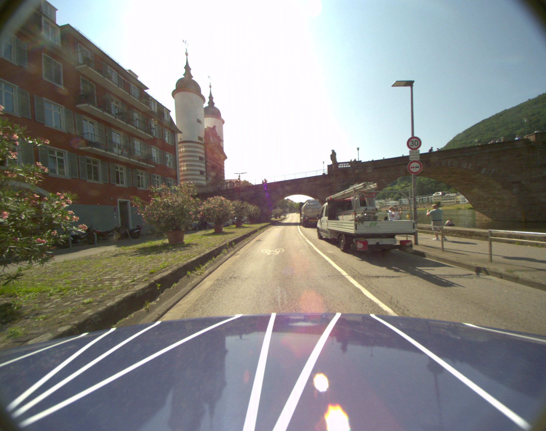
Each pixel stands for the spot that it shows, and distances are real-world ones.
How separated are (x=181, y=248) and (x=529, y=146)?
46973 millimetres

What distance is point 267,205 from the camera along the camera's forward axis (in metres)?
34.5

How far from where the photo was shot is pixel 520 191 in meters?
28.4

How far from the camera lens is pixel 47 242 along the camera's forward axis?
288 centimetres

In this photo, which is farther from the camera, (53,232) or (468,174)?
(468,174)

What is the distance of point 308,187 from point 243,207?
52.8 feet

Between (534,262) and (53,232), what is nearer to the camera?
(53,232)

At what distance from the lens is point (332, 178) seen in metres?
32.1

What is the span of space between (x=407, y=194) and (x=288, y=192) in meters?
28.0

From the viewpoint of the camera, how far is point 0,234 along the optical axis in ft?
7.63

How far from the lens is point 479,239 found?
8554mm

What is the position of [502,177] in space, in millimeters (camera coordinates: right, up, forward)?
(34097, 6013, 28659)

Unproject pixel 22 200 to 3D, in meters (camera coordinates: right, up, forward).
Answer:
(-3.90, 0.26, 2.97)

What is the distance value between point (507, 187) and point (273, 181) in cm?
3556

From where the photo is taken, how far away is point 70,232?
3.12 m

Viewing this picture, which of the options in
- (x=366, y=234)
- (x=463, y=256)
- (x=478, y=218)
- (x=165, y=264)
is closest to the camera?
(x=165, y=264)

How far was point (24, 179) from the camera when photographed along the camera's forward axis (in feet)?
8.83

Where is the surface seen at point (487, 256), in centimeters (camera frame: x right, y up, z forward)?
(703, -129, 631)

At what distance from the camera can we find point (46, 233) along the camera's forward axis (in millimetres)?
2963

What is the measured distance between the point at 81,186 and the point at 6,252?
1998 centimetres

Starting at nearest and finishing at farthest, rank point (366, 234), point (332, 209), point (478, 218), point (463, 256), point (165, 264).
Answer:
point (165, 264) < point (366, 234) < point (463, 256) < point (332, 209) < point (478, 218)

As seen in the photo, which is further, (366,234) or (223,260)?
(223,260)

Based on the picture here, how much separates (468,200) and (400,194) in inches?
1750
